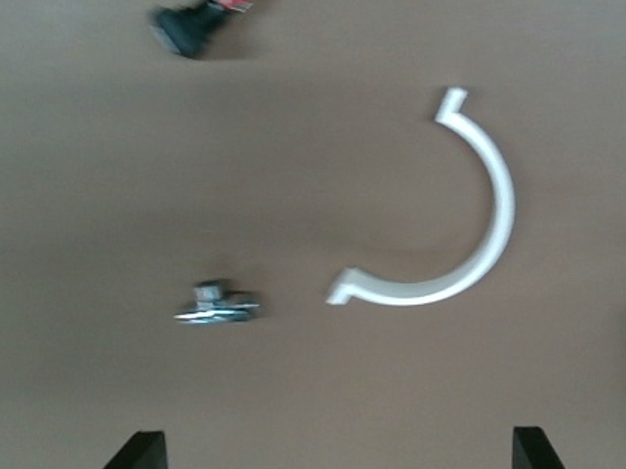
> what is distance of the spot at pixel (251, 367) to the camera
About 52.9 cm
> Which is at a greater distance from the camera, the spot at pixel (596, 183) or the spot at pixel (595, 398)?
The spot at pixel (595, 398)
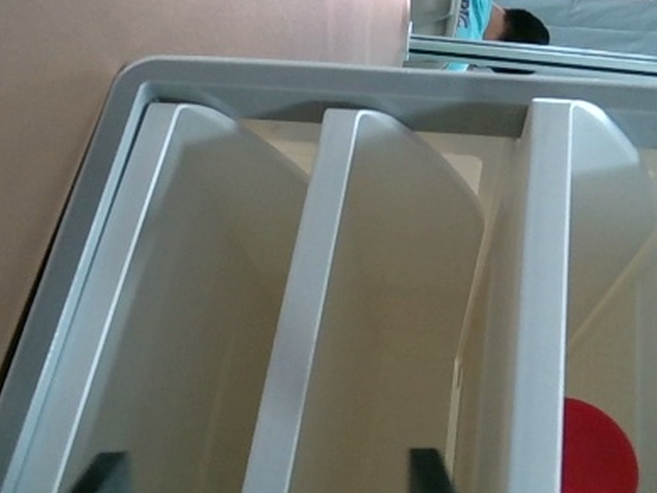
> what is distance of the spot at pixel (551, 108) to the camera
About 20.4 cm
